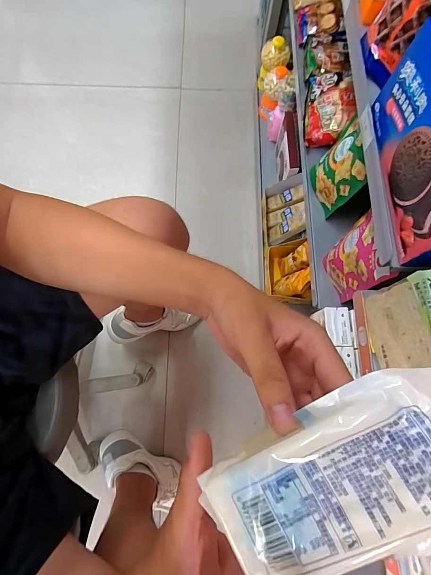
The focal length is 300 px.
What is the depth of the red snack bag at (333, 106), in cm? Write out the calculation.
Opposite edges: (329, 73), (329, 146)
Physical size ≈ 15.2 cm
Size in pixels = 146 - 73 = 73 px
Depth = focal length × physical size / size in pixels = 300 × 15.2 / 73 = 62.5 cm
